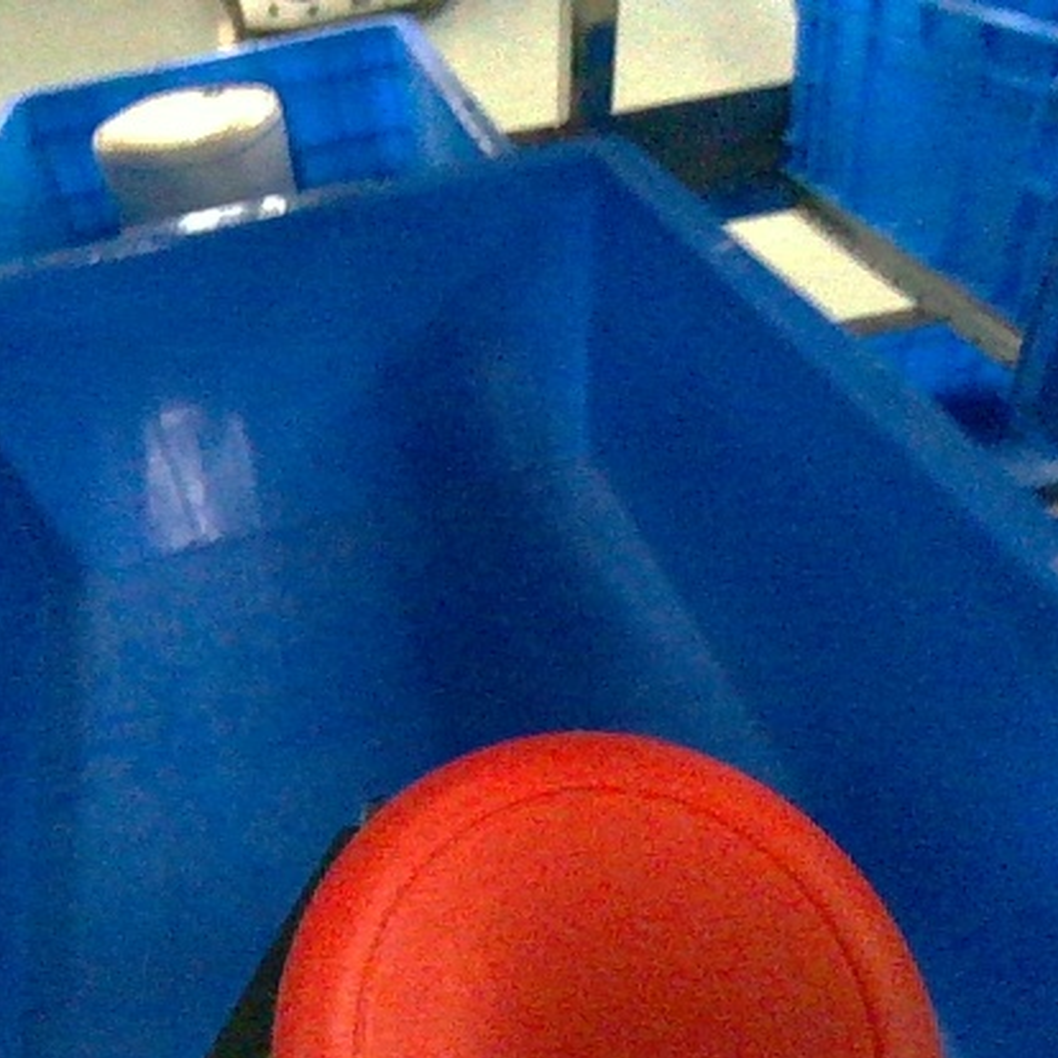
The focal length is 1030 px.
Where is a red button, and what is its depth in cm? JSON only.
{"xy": [609, 982], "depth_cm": 6.2}
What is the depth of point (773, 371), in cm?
35.5
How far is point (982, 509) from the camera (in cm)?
26.6
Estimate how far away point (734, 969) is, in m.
0.062
